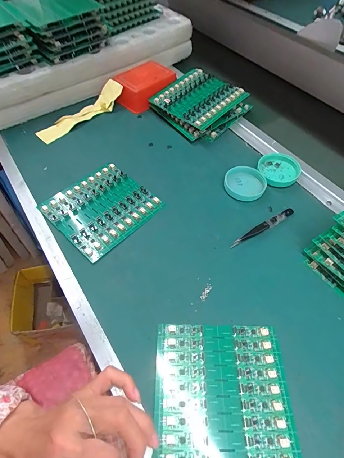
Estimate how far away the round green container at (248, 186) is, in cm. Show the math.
Edges: (223, 183), (267, 183)
Physical size parallel to the image plane ≈ 6.9 cm
Apparent size = 267 − 223 = 44 px
Focal length ≈ 270 px
Distance from the camera = focal length × physical size / apparent size = 270 × 6.9 / 44 = 42.3 cm
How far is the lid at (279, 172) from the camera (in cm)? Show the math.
Edges: (257, 169), (301, 169)
Physical size parallel to the image plane ≈ 7.3 cm
Apparent size = 301 − 257 = 44 px
Distance from the camera = focal length × physical size / apparent size = 270 × 7.3 / 44 = 44.8 cm
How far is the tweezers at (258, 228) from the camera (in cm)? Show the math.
Edges: (231, 245), (293, 210)
Physical size parallel to the image plane ≈ 10.1 cm
Apparent size = √((293 − 231)² + (245 − 210)²) = 71 px
Distance from the camera = focal length × physical size / apparent size = 270 × 10.1 / 71 = 38.4 cm
